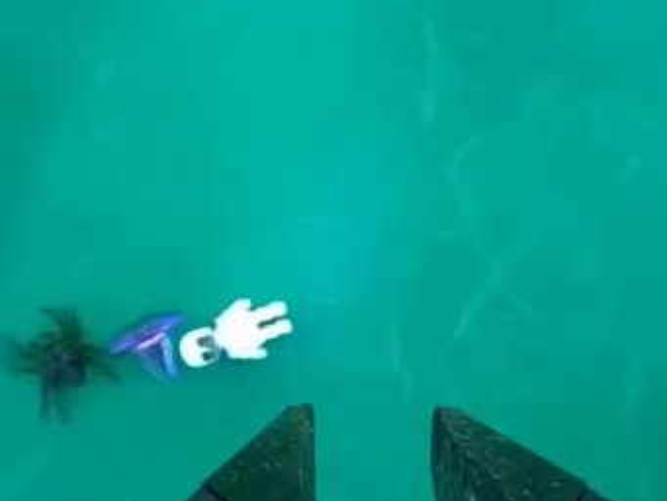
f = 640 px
Query: If someone behind the camera can't find the black spider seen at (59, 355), should I say check to the right or left of the white skeleton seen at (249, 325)?
[a] left
[b] right
Result: [a] left
Query: Using pixel coordinates with the origin at the top-left corner, does the black spider have a smaller x value than the white skeleton?
[a] no
[b] yes
Result: [b] yes
Query: Someone directly behind the camera, looking where it looks, wants to face the purple witch-hat trinket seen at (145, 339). Should they turn right or left?
[a] right
[b] left
Result: [b] left
